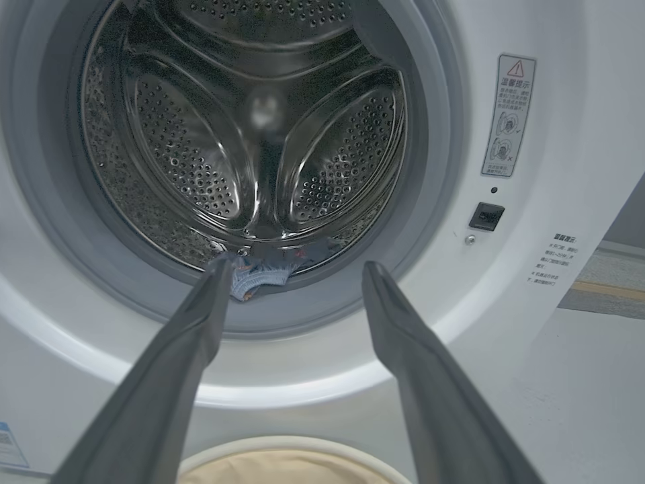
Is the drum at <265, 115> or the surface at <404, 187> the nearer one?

The surface at <404, 187>

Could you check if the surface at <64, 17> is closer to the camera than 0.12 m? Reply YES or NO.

NO

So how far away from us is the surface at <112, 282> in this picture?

0.282 m

